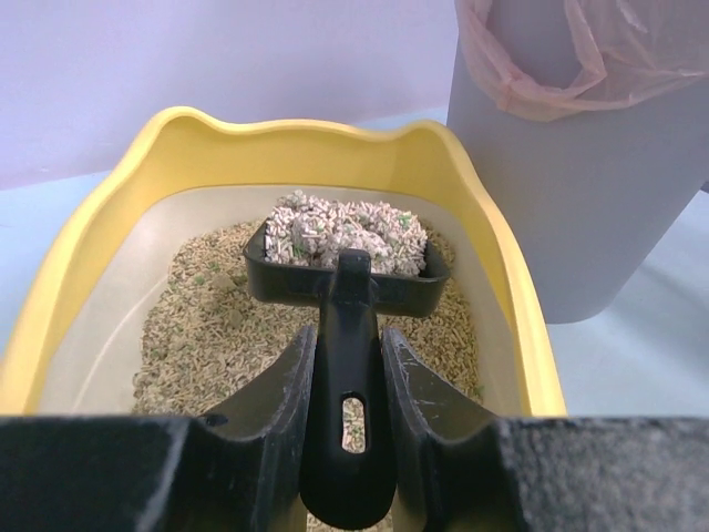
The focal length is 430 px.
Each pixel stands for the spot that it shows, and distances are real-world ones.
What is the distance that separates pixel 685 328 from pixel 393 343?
0.41 metres

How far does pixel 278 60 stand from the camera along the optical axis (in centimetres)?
59.1

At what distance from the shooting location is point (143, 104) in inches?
20.72

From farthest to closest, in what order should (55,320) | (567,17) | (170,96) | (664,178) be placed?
(170,96), (664,178), (567,17), (55,320)

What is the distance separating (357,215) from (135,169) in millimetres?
145

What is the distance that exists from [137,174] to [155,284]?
0.349ft

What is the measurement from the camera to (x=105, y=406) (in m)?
0.28

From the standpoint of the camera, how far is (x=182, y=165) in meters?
0.33

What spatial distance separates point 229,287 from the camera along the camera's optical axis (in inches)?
13.62

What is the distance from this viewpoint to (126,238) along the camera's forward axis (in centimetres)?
30.7

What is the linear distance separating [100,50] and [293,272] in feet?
1.47

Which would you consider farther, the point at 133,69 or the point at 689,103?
the point at 133,69

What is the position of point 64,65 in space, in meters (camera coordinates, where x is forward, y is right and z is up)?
(0.461, -0.316, 0.219)

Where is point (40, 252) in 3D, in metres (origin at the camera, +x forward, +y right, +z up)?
(0.411, -0.305, 0.017)

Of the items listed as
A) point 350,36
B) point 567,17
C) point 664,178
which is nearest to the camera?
point 567,17

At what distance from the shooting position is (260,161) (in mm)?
350

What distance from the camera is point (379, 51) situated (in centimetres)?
67.5

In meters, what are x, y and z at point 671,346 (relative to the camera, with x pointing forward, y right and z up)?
(0.383, 0.280, -0.068)

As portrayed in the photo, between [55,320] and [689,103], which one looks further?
[689,103]

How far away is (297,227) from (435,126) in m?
0.13

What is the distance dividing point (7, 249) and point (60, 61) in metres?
0.21

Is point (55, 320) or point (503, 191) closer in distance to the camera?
point (55, 320)

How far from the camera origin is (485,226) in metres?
0.26
